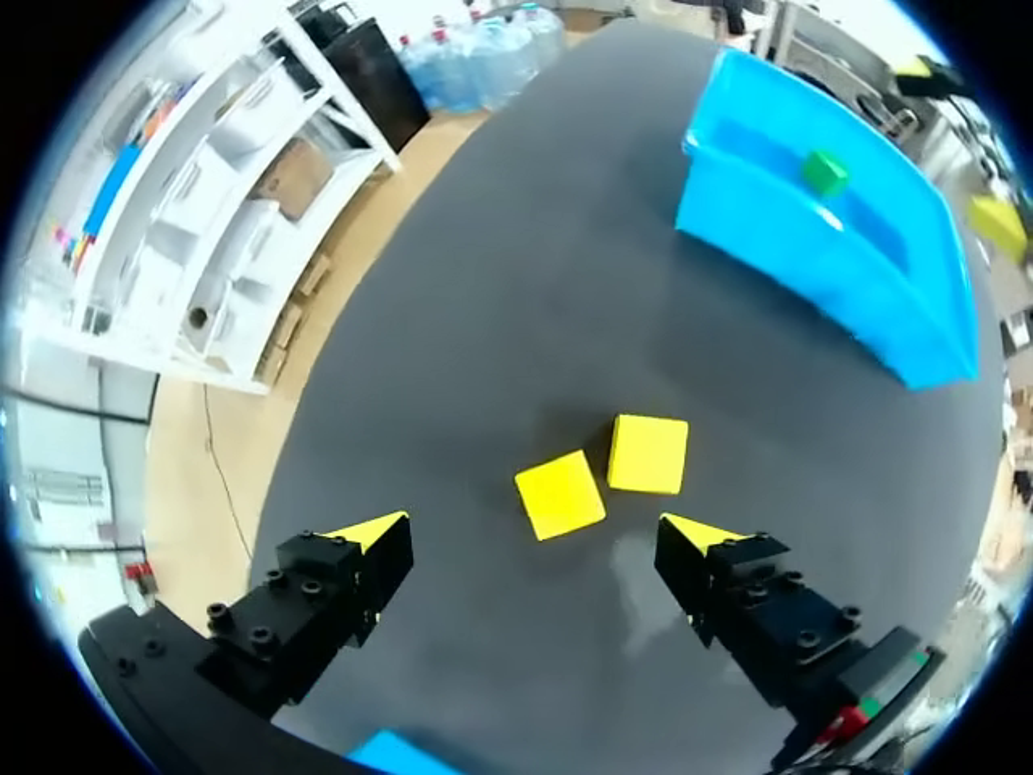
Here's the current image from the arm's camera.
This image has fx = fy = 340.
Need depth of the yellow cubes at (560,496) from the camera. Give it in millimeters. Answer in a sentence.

The yellow cubes at (560,496) is at a depth of 136 millimeters.

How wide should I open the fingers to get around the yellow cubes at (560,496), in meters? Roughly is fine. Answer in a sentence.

The real-world width of the yellow cubes at (560,496) is close to 0.03 meters.

